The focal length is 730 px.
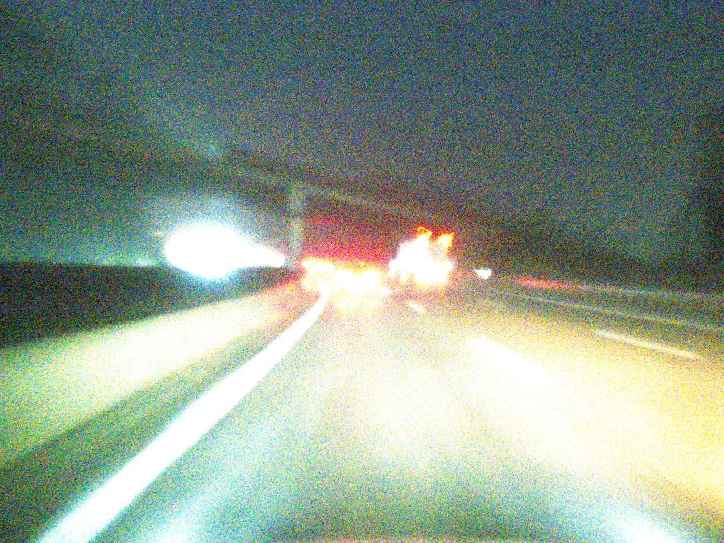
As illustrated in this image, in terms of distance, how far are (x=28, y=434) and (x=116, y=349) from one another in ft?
8.14

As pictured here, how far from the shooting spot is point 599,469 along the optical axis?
578 centimetres

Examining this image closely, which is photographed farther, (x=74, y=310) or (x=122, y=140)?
(x=122, y=140)

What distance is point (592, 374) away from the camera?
10985 mm

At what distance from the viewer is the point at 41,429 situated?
643 centimetres

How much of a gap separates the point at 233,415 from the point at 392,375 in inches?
136

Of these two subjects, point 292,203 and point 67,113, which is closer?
point 67,113

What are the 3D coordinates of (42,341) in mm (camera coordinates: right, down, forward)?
(-2935, 618, 6832)

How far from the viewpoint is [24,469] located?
592 cm

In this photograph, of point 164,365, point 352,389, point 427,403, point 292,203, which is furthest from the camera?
point 292,203

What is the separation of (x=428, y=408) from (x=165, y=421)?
2.84 metres

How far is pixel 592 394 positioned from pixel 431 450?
3471 millimetres

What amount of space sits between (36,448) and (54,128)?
32211 millimetres

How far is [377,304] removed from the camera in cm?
3558

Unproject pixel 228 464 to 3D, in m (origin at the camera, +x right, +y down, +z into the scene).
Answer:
(-1.08, 1.48, 5.96)

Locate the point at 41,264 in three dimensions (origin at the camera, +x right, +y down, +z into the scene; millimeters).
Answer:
(-4584, -103, 10624)

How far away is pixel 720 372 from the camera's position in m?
11.0

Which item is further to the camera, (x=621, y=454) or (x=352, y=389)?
(x=352, y=389)

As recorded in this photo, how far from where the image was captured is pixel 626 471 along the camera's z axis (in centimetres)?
577

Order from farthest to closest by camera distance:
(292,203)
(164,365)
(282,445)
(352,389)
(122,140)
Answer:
1. (292,203)
2. (122,140)
3. (164,365)
4. (352,389)
5. (282,445)

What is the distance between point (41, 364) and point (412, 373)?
5.61m

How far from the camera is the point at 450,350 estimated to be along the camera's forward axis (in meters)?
14.3

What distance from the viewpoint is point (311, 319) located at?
22230mm
